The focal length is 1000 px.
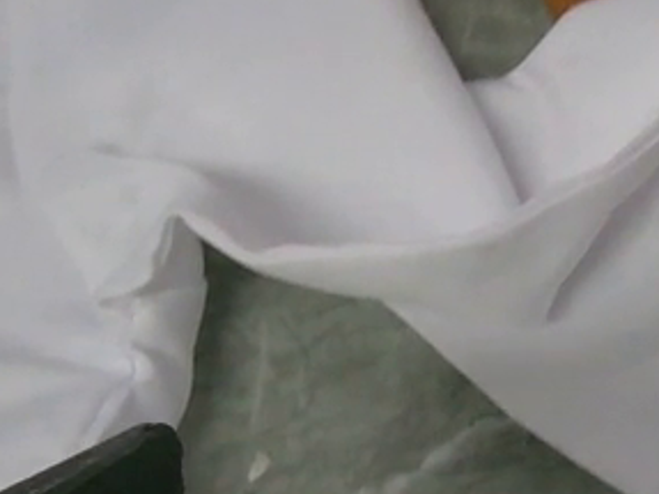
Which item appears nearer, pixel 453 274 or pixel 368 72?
pixel 453 274

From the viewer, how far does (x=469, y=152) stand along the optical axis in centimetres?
24.5

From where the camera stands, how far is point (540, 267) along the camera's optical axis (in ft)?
0.685

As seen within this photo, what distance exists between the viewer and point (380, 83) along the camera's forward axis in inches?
10.23

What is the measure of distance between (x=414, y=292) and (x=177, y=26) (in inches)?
4.78

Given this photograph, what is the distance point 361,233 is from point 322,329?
27mm

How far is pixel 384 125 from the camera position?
25.4cm

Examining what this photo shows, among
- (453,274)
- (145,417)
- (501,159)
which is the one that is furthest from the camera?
(501,159)

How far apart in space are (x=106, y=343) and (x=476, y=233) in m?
0.093

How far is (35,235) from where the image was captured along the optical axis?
0.886 ft

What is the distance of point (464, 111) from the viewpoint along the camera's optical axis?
0.826ft

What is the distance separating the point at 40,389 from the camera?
23.3 cm

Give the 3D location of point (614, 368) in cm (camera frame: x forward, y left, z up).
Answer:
(20.9, -6.2, -2.6)

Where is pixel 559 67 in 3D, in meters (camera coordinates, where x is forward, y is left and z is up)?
(0.251, -0.059, 0.045)

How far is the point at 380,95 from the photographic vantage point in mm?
258

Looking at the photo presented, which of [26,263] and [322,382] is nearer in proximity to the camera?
[322,382]

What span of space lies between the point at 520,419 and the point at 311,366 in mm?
56

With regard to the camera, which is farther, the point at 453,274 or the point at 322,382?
the point at 322,382

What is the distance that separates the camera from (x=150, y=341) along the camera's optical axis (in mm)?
230

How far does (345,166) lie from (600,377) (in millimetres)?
83

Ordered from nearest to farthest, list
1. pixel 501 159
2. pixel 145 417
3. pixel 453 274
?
1. pixel 453 274
2. pixel 145 417
3. pixel 501 159

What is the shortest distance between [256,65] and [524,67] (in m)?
0.071

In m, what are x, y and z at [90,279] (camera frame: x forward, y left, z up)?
(0.251, 0.055, -0.008)
